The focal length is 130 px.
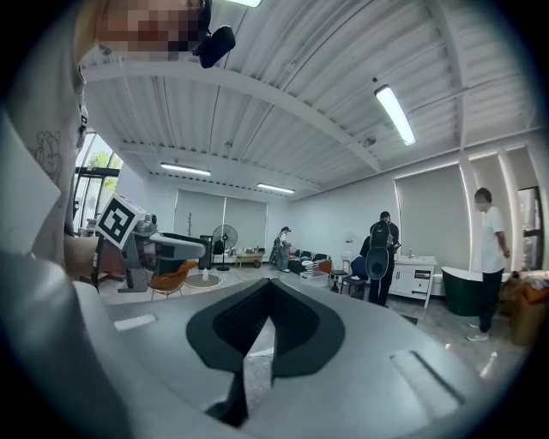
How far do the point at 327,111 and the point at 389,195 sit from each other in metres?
2.272

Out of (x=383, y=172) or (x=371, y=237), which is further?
(x=383, y=172)

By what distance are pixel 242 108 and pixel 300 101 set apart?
76.1 centimetres

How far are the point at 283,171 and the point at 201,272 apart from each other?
3605 millimetres

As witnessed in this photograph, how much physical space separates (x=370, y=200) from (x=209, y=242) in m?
4.459

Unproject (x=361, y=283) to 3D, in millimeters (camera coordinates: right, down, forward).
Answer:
(1533, 1160, 1861)

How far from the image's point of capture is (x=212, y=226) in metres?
4.268

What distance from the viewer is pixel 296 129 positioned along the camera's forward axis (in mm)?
1791

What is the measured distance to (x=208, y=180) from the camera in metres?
3.981

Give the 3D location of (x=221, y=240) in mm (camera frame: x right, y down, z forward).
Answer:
(-1670, 764, 3989)

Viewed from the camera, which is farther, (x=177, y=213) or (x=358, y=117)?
(x=177, y=213)

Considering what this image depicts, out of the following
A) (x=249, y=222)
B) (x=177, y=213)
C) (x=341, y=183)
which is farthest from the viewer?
(x=249, y=222)

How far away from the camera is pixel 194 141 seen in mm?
2023

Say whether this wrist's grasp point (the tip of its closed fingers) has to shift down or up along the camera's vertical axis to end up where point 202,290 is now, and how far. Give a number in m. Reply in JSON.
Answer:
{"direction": "down", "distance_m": 0.908}

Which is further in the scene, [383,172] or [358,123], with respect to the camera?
[383,172]

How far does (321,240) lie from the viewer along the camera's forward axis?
3850mm

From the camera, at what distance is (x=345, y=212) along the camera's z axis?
3.258 metres

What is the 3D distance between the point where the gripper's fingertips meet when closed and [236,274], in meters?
3.752

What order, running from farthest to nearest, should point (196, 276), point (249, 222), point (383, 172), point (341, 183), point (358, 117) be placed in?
point (249, 222) > point (341, 183) > point (383, 172) > point (196, 276) > point (358, 117)

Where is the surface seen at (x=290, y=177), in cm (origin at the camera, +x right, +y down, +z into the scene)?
(45.8, -106.1, 342.7)

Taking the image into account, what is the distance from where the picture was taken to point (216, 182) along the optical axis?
4.122 m

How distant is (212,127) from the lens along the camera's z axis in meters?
1.721

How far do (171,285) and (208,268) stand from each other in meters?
2.723

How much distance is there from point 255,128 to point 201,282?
2469mm

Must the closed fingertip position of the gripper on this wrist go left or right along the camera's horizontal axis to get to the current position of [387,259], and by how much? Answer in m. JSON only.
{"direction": "right", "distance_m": 1.436}

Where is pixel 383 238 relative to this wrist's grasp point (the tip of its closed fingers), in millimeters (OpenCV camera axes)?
(1485, 241, 1314)

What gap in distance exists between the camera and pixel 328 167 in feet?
9.361
